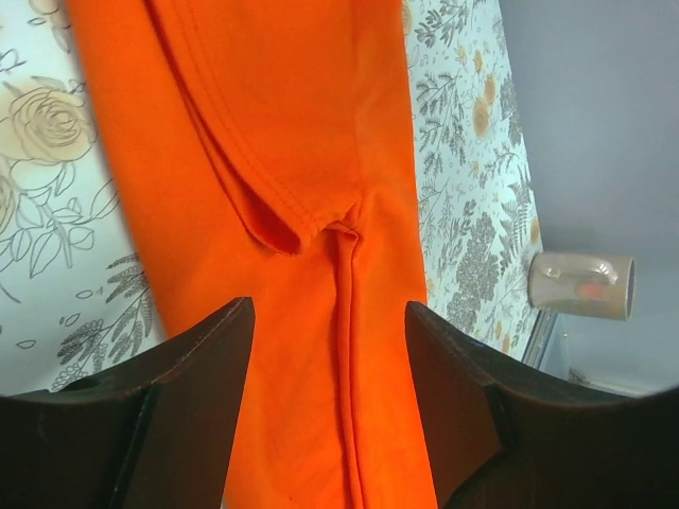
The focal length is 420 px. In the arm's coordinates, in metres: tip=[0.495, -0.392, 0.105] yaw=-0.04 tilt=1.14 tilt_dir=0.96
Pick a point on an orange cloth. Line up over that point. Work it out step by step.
Orange cloth: pixel (256, 127)
Where the gripper would land: (216, 295)
Gap right in the picture ≈ 0.017 m
Gap up in the picture ≈ 0.081 m
Picture right, in the arm's axes = (cos(yaw), sin(yaw)) = (cos(-0.04), sin(-0.04)) = (0.999, -0.040)
Picture up, in the arm's axes = (-sin(yaw), cos(yaw)) = (0.040, 0.999)
Move = gap right × picture right + gap up × picture up = 0.017 × (0.999, -0.040) + 0.081 × (0.040, 0.999) = (0.020, 0.080) m
New position = tip + move = (0.495, -0.392) + (0.020, 0.080) = (0.515, -0.312) m
Distance to move = √(0.020² + 0.080²) = 0.082 m
Lined up before moving (within 0.02 m)? 0.082 ≥ 0.02, so no
